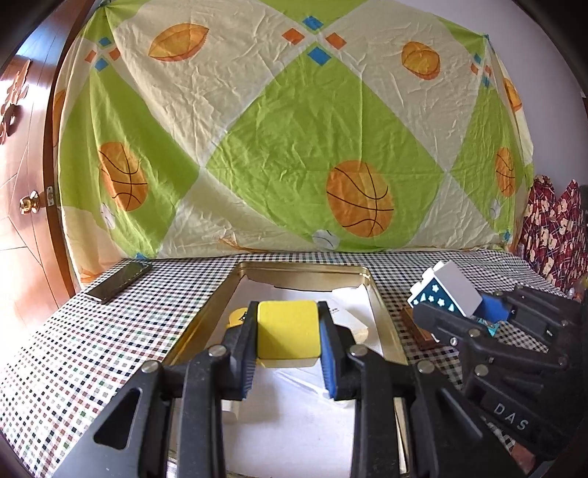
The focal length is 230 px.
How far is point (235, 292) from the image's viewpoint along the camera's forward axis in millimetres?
317

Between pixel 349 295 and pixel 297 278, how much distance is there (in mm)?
84

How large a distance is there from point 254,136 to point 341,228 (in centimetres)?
25.1

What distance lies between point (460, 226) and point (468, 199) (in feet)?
0.260

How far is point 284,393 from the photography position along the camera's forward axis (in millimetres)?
173

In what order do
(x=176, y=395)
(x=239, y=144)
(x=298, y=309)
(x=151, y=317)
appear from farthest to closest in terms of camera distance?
(x=239, y=144) → (x=151, y=317) → (x=298, y=309) → (x=176, y=395)

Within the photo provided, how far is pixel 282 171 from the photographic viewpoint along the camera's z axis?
1.328 feet

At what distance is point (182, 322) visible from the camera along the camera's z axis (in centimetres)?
27.2

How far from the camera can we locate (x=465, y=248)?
1.616 feet

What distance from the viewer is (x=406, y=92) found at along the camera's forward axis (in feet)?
1.158

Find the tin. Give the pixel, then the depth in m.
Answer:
(382, 320), 0.220 m

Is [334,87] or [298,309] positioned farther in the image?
[334,87]

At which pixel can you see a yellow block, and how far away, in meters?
[287, 334], 0.096 meters

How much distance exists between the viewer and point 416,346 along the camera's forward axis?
221 millimetres

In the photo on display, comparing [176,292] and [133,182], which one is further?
[133,182]

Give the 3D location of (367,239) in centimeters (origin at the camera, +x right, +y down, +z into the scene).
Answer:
(17.6, -2.5, 47.0)

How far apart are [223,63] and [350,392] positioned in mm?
507

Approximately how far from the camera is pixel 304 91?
349 millimetres

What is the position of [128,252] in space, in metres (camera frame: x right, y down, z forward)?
(-0.383, 0.002, 0.443)

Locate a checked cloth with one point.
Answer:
(92, 349)
